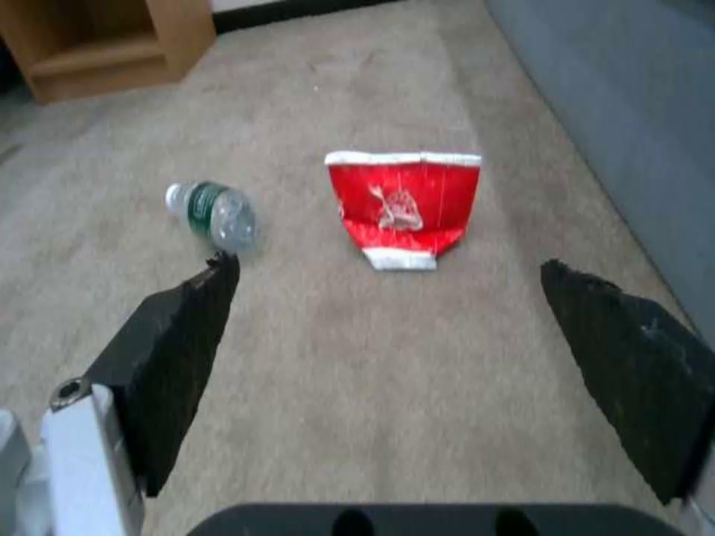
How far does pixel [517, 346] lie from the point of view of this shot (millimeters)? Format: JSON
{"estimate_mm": 328}
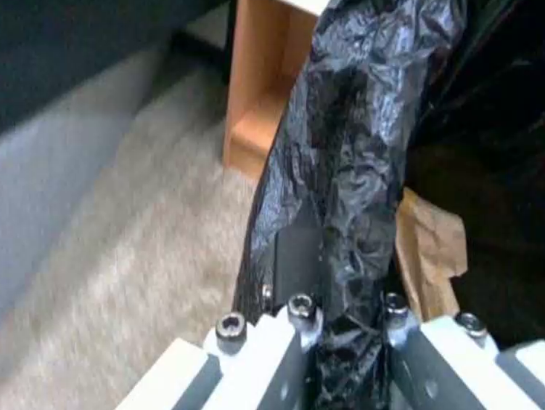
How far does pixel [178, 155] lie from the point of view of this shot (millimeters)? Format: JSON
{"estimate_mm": 731}
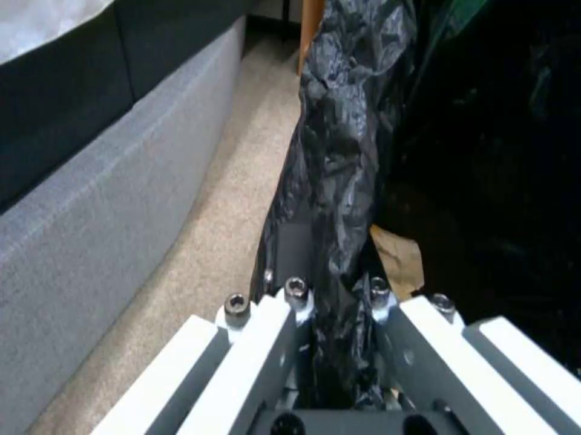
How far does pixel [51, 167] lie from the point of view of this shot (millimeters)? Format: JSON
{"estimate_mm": 288}
